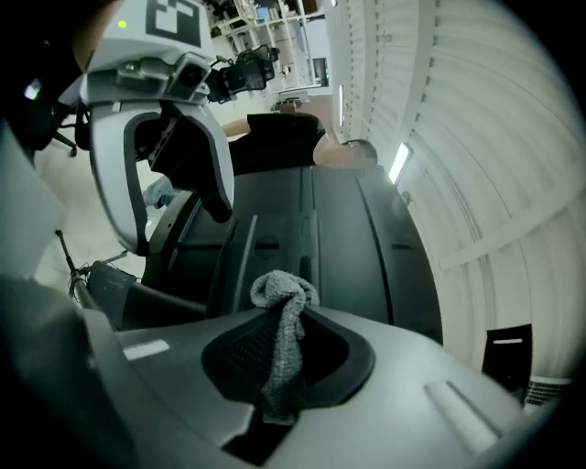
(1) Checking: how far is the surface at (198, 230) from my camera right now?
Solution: around 31.3 cm
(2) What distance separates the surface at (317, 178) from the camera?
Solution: around 34.0 cm
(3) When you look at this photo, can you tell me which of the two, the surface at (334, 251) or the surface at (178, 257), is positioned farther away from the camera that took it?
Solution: the surface at (178, 257)
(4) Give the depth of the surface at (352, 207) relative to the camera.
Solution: around 27.3 cm
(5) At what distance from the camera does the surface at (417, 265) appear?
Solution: around 19.9 cm
